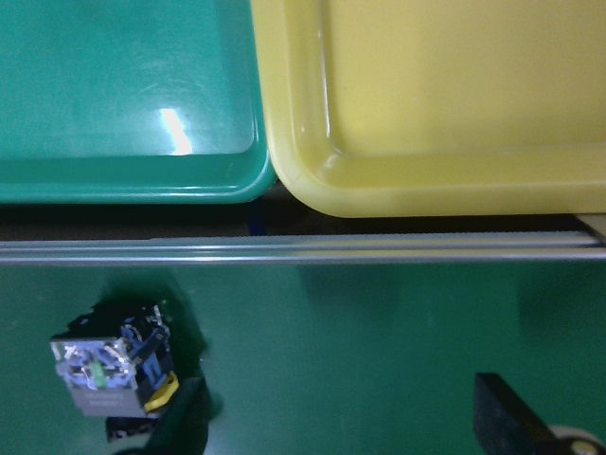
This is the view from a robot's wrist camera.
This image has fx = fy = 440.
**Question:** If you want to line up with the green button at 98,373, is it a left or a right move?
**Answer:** left

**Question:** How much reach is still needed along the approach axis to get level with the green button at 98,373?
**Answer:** It's 0.040 m.

